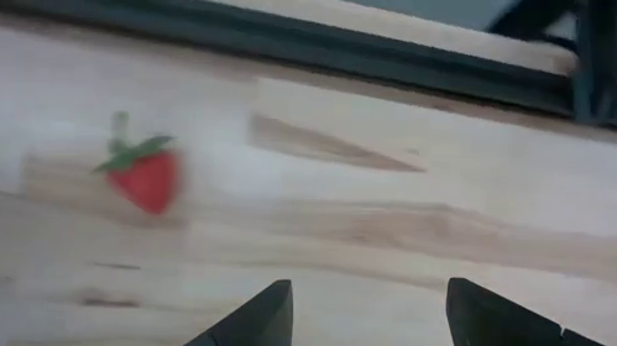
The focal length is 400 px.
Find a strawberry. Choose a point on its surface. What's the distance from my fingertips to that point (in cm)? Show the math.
Where the fingertips would meet: at (371, 292), depth: about 10.9 cm
Strawberry: at (144, 176), depth: about 20.0 cm
Ahead = object depth - fingertip depth = 20.0 - 10.9 = 9.1 cm
Right of the fingertips: about -10.5 cm
Down from the fingertips: about -4.3 cm
Total distance = sqrt(ahead^2 + right^2 + down^2) = sqrt(9.1^2 + (-10.5)^2 + (-4.3)^2) = 14.5 cm
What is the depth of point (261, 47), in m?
0.216
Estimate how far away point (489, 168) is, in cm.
24.5
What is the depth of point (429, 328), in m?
0.240
